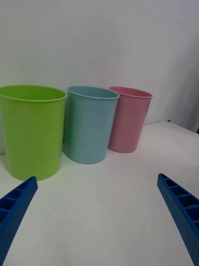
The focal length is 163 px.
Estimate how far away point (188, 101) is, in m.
1.139
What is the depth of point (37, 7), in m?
0.425
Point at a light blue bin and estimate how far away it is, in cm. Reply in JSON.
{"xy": [88, 125], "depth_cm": 47.4}
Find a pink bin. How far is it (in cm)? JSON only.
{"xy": [128, 119], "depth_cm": 57.0}
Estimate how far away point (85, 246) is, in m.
0.302
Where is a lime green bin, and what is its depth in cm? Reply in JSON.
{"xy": [31, 129], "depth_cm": 37.6}
